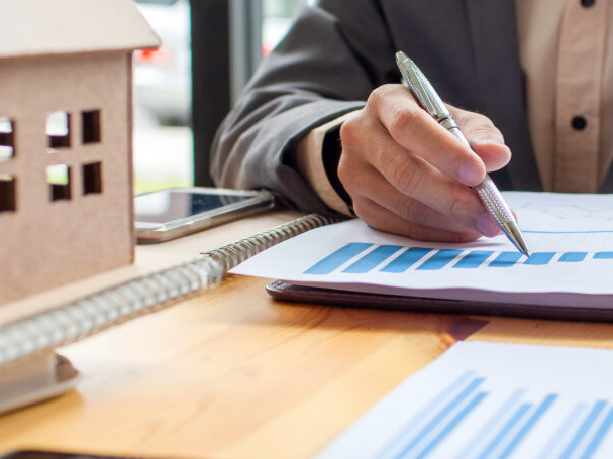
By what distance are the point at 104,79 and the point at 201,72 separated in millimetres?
1579

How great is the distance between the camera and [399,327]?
76 cm

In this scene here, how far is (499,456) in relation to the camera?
497mm

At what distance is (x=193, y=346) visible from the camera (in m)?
0.74

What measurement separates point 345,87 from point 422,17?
5.6 inches

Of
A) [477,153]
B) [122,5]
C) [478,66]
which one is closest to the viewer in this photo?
[122,5]

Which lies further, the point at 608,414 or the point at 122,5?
the point at 122,5

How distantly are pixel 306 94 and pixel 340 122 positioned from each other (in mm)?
270

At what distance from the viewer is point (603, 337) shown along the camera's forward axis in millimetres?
708

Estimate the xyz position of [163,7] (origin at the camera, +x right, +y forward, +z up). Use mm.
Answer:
(-292, 2427, 462)

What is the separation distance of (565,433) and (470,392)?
8 centimetres

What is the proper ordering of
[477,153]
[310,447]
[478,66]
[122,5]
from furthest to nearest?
1. [478,66]
2. [477,153]
3. [122,5]
4. [310,447]

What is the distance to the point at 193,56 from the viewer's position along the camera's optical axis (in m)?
2.21

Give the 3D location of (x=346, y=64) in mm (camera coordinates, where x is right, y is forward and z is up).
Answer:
(50, 1391, 202)

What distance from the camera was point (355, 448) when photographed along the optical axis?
524mm

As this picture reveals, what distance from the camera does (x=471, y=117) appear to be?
3.21ft

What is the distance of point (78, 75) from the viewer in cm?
62

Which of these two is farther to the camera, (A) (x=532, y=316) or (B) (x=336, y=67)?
(B) (x=336, y=67)

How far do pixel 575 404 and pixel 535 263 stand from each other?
0.26m

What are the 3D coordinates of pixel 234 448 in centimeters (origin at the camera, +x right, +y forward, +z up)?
(-3, 54, -10)

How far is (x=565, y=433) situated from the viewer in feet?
1.71

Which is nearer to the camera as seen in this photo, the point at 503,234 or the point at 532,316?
the point at 532,316

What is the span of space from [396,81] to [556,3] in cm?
23
